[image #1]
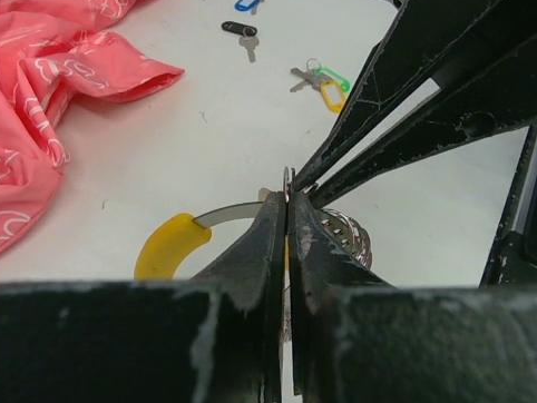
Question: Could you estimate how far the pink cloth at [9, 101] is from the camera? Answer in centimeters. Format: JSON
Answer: {"estimate_cm": 36.2}

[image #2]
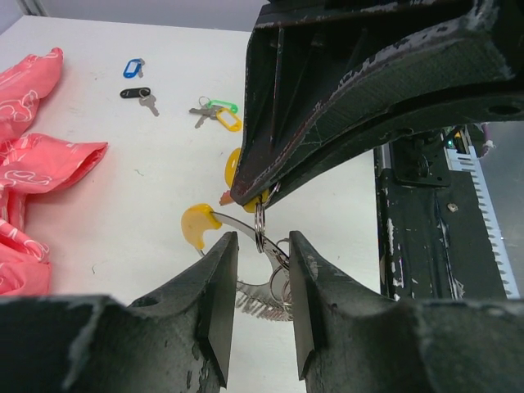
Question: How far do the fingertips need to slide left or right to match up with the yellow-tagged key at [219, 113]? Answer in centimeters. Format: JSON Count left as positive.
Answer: {"left_cm": 6.6}

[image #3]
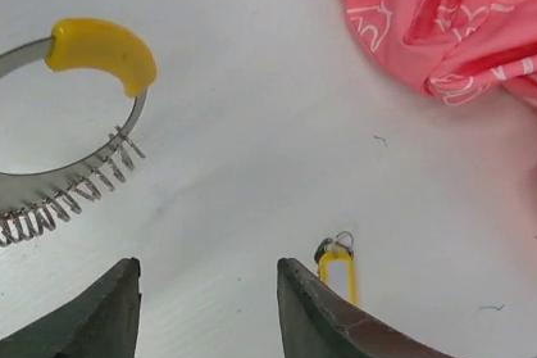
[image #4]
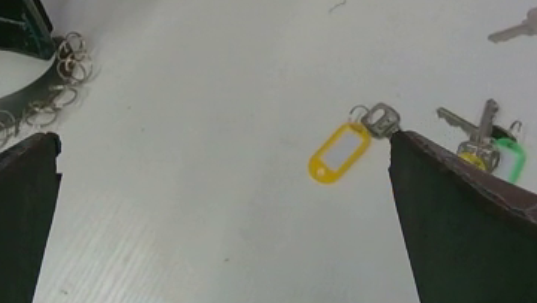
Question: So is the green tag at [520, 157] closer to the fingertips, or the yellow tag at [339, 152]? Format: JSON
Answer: {"estimate": "yellow tag"}

